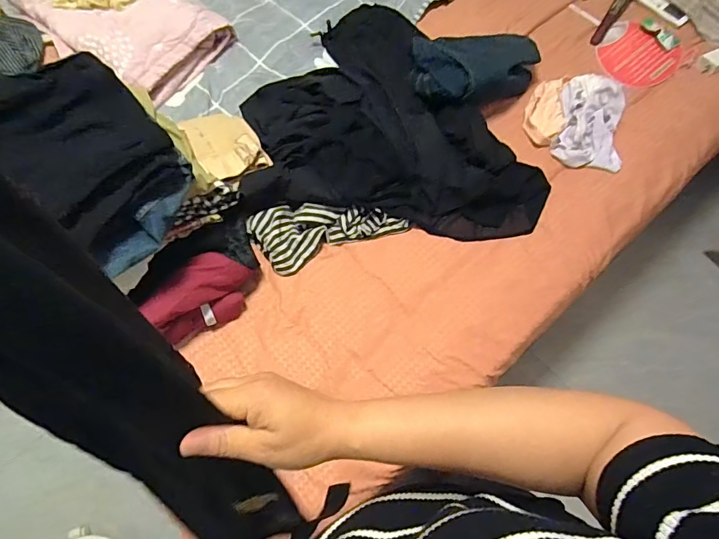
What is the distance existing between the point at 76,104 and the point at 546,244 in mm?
880

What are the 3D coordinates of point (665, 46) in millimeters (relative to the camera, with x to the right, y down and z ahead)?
(836, -606, 1220)

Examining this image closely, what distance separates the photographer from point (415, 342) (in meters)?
0.879

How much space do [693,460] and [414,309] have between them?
0.668 m

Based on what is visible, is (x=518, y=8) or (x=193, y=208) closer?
(x=193, y=208)

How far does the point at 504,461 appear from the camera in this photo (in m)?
0.309

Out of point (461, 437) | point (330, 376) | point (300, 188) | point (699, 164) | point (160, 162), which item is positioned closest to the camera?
point (461, 437)

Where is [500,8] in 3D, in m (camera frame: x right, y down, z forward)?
(0.391, -0.712, 1.258)

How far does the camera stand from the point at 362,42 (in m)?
1.181

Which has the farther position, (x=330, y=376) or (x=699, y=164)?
(x=699, y=164)

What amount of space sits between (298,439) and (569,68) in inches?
47.22

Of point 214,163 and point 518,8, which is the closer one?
point 214,163

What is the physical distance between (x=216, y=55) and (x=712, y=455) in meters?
1.247

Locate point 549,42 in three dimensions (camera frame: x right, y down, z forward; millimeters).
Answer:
(509, -601, 1210)

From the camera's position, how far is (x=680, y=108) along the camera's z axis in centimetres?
111.3

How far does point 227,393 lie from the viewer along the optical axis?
0.314 m

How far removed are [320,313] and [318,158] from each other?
31.3 cm

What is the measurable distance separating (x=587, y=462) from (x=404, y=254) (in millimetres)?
679

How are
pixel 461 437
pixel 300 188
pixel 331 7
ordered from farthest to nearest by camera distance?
1. pixel 331 7
2. pixel 300 188
3. pixel 461 437

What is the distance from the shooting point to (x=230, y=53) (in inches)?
46.21

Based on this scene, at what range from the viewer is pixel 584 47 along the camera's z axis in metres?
1.202

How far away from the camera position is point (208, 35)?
1.141 meters

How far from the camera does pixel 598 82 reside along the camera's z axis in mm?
1077
